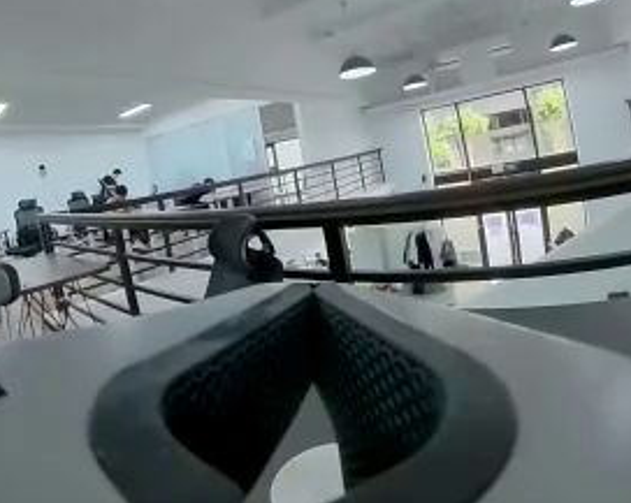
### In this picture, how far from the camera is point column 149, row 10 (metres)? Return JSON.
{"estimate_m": 3.51}

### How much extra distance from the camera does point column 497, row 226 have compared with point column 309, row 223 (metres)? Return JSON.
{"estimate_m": 7.10}

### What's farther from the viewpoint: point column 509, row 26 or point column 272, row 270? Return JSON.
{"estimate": "point column 509, row 26"}

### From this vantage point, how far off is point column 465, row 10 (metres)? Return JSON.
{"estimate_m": 4.93}

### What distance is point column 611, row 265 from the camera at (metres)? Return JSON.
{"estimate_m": 0.76}

